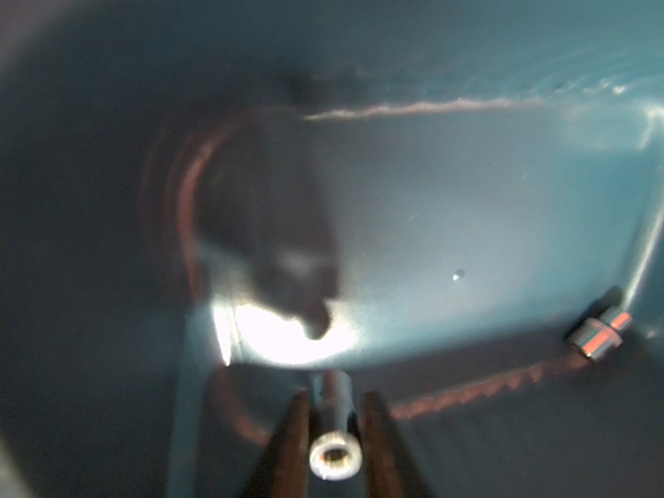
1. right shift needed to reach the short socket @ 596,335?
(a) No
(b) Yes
(b)
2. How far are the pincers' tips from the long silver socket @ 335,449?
1.2 cm.
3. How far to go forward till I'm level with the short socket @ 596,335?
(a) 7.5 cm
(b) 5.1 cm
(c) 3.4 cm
(b)
